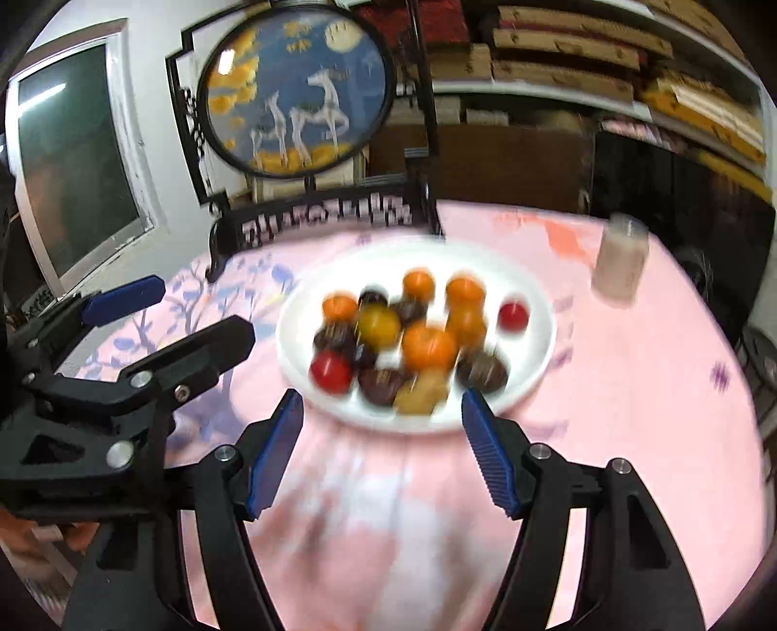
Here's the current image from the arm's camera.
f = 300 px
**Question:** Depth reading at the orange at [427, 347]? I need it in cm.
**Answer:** 22.2 cm

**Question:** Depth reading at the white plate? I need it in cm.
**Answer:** 36.3 cm

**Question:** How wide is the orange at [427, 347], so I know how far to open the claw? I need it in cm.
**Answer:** 4.4 cm

